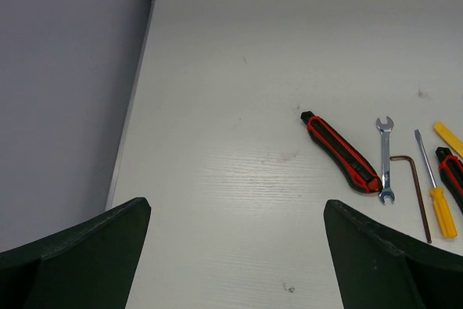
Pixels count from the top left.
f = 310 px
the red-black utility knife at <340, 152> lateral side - Right
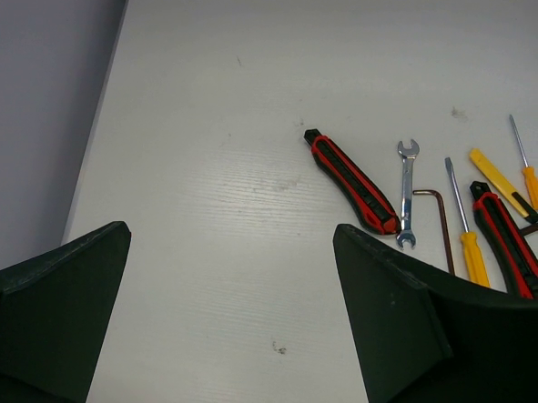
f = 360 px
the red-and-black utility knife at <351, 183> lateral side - Right
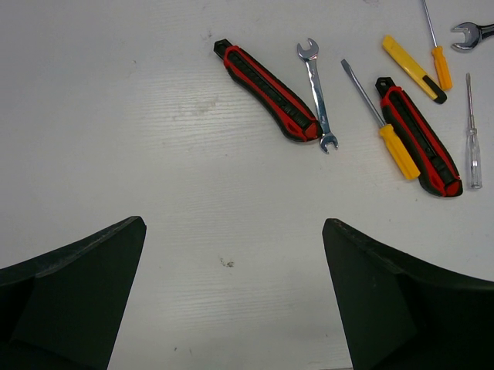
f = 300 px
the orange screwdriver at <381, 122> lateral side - Right
